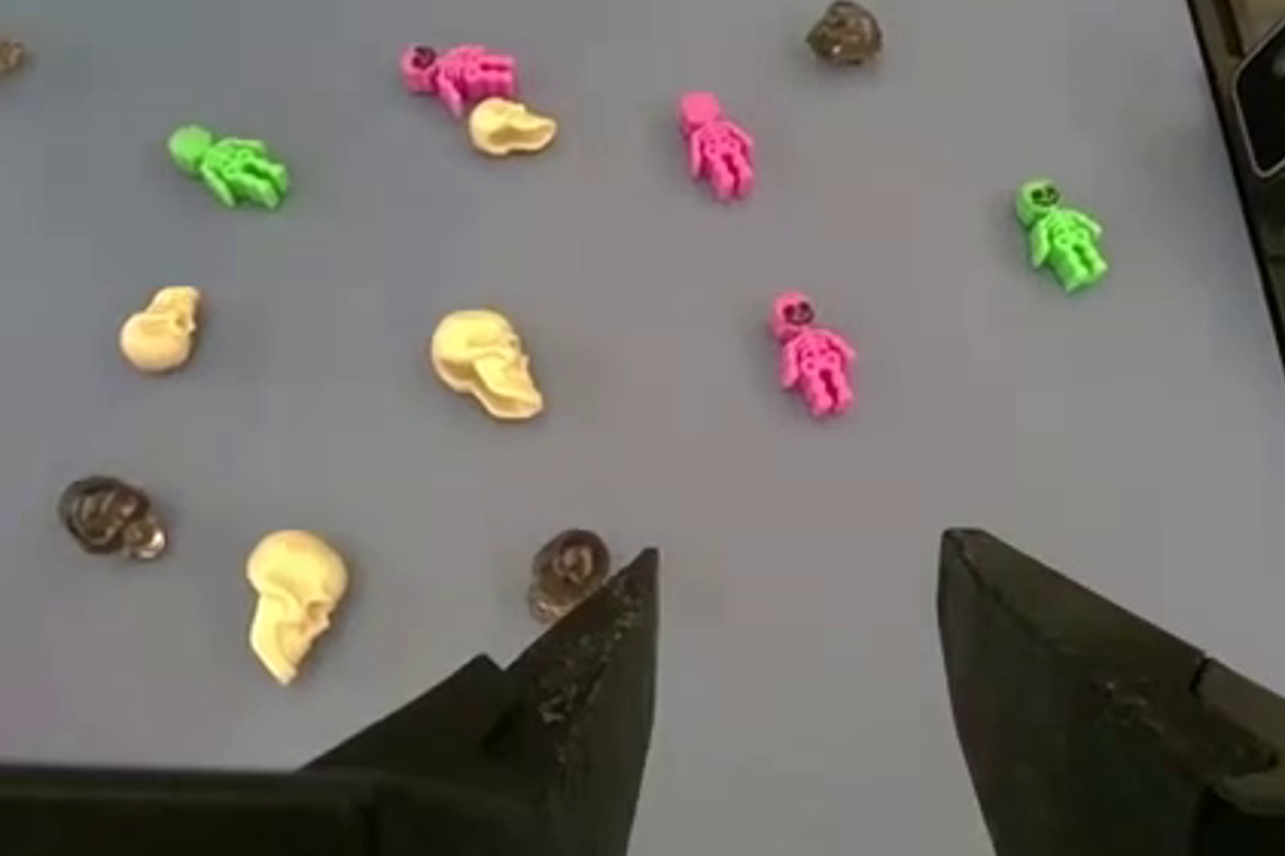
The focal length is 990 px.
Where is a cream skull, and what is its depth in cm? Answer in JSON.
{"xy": [482, 370], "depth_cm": 25.1}
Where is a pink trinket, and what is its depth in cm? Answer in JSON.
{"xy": [464, 74], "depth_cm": 29.8}
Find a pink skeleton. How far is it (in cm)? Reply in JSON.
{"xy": [814, 351], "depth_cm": 26.5}
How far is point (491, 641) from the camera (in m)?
0.239
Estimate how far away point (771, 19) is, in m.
0.327
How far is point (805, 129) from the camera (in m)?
0.308
